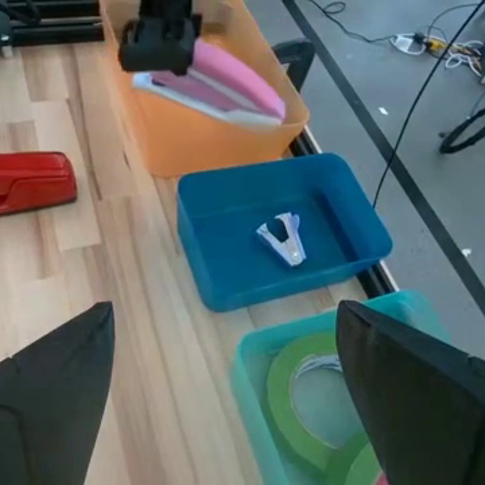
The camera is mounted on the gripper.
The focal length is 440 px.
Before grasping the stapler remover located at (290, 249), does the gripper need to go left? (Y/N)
N.
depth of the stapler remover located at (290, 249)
0.453 meters.
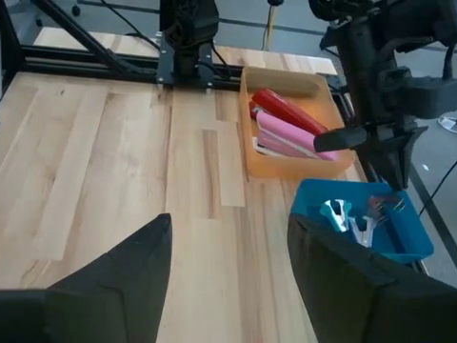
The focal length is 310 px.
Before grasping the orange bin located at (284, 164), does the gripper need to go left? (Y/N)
N.
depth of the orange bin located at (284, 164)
0.535 meters.
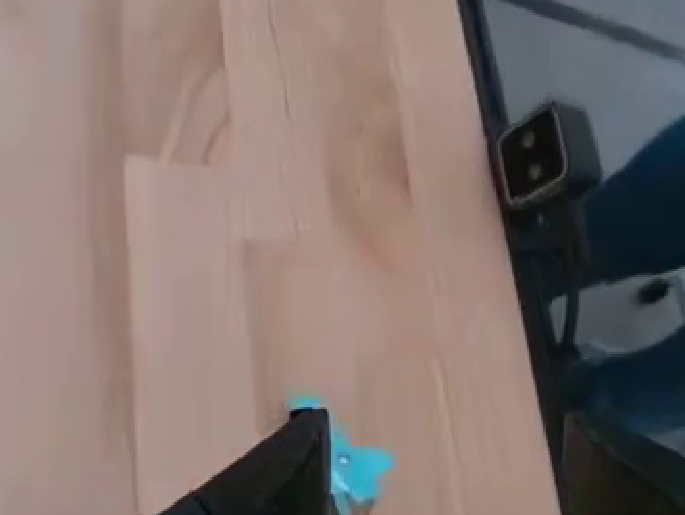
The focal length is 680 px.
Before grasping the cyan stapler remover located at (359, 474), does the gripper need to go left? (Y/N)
Y.
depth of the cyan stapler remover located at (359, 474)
0.255 meters.
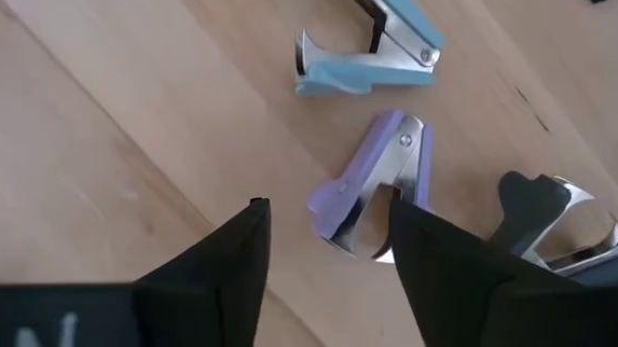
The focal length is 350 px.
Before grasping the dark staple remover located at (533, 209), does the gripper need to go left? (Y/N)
N.
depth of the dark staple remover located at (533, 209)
0.129 meters.
